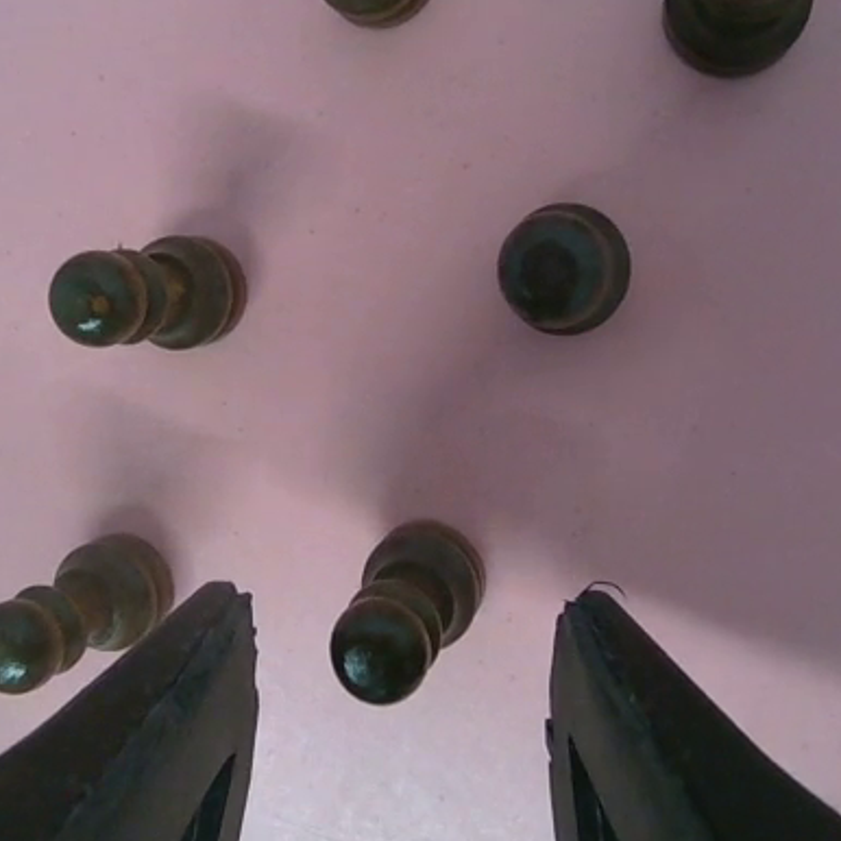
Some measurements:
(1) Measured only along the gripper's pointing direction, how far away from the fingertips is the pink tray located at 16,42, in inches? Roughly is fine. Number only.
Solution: 2
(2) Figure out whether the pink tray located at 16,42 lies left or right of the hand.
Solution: left
